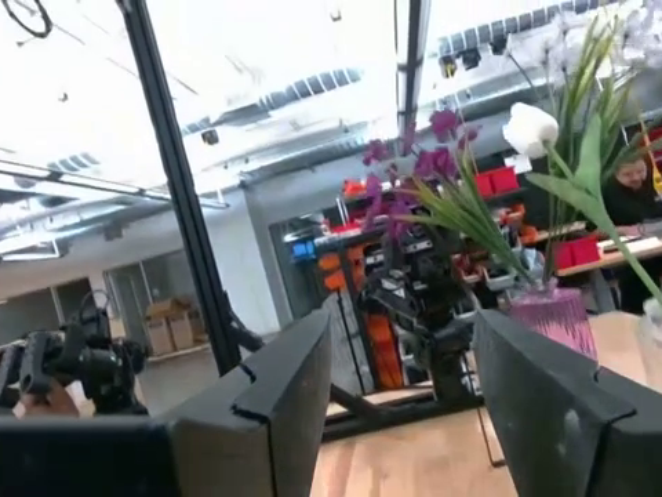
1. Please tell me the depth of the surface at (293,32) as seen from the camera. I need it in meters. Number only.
3.473
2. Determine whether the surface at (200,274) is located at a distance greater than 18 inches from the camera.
Yes.
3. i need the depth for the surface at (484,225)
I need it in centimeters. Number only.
47.8
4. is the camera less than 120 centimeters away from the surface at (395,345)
No.
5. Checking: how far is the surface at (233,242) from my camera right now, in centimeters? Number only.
525.1
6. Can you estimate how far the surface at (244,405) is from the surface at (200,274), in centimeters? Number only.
74.2
